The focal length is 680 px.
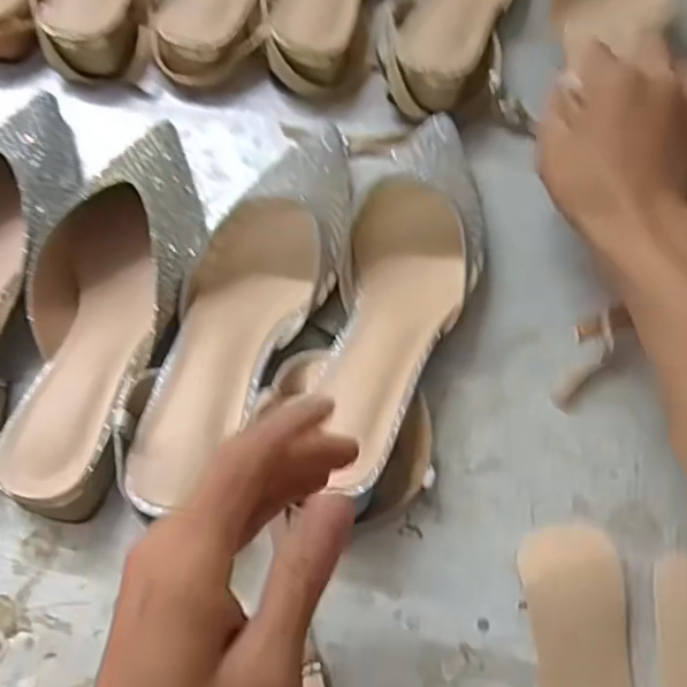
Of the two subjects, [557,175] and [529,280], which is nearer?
[557,175]

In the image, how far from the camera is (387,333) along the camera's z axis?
0.378 m

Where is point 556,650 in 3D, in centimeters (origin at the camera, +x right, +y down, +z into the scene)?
(10.4, 15.0, 32.6)

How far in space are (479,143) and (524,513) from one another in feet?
0.898

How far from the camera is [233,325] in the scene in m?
0.392

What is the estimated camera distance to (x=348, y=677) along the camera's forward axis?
1.070 ft

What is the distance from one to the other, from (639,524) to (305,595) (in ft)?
0.752

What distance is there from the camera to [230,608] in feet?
0.700

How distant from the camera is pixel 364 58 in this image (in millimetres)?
495

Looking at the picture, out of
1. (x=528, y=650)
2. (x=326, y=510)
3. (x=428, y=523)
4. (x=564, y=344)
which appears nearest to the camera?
(x=326, y=510)

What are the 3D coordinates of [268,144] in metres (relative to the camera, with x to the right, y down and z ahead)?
(-0.051, -0.136, 0.467)

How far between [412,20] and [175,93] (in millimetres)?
175

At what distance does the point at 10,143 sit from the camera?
0.419m

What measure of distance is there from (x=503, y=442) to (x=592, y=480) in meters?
0.053

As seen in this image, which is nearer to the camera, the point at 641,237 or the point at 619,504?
the point at 641,237

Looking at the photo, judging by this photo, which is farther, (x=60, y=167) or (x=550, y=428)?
(x=60, y=167)

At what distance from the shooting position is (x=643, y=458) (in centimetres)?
38.0

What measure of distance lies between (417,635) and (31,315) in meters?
0.269

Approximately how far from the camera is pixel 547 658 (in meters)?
0.325

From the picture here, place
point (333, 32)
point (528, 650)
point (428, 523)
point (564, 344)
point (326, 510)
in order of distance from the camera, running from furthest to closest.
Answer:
point (333, 32), point (564, 344), point (428, 523), point (528, 650), point (326, 510)

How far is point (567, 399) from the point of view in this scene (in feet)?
1.290

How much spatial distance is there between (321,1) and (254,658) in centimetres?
43.8

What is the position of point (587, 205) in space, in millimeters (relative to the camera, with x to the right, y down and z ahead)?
(129, -73, 359)
